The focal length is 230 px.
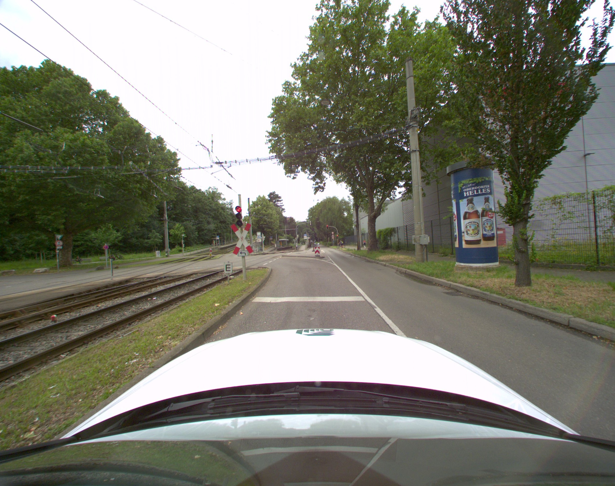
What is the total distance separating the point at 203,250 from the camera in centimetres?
5941

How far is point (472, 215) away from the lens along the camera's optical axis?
850 cm

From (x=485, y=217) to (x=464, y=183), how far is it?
1443 millimetres

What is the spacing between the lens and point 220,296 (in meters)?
6.15

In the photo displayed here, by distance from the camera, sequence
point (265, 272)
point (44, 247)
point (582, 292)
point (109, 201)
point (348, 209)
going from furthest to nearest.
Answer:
1. point (348, 209)
2. point (44, 247)
3. point (109, 201)
4. point (265, 272)
5. point (582, 292)

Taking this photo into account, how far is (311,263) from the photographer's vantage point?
1778cm

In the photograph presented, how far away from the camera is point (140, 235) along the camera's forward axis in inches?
2078

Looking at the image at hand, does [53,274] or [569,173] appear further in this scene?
[53,274]

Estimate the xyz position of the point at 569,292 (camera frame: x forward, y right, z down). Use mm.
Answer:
(5110, 5729, 1107)

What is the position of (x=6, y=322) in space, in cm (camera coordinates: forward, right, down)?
(564, -748, 196)

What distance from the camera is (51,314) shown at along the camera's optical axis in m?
6.55

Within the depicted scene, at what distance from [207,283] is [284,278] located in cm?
375

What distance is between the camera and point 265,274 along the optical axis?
10501mm

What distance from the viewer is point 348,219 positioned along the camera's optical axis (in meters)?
77.5

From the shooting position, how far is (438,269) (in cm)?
980

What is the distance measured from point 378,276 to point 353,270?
2445mm

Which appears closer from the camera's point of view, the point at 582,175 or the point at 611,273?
the point at 611,273

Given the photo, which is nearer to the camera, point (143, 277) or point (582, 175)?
point (143, 277)

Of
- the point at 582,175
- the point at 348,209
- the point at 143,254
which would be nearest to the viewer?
the point at 582,175

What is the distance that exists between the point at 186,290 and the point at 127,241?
2163 inches

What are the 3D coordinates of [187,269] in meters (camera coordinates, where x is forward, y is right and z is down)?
(17.49, -9.43, 2.12)

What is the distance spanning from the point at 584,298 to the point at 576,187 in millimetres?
17737

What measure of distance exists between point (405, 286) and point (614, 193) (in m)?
7.38
